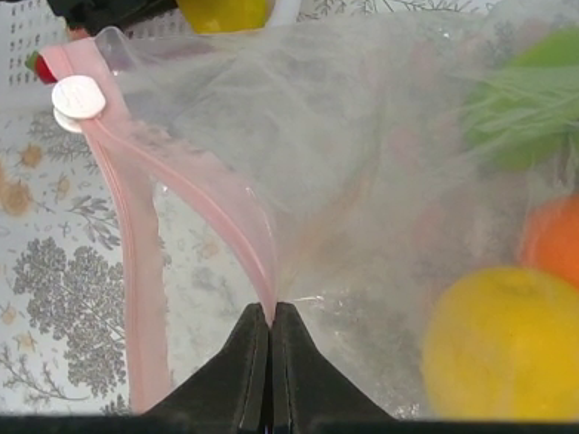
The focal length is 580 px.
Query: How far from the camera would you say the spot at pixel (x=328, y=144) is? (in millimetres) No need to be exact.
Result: 382 millimeters
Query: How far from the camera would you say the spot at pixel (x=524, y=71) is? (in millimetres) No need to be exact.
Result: 348 millimeters
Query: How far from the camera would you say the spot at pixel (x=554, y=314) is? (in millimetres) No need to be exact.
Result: 252 millimeters
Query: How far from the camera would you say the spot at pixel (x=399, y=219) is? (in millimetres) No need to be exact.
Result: 369 millimeters
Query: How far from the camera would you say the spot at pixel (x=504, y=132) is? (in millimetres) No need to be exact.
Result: 347 millimeters
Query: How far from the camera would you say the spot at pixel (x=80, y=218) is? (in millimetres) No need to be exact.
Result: 463 millimeters
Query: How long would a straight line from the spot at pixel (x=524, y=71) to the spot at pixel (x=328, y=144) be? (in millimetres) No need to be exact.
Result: 125 millimeters
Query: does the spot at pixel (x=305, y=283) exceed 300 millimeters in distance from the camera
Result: Yes
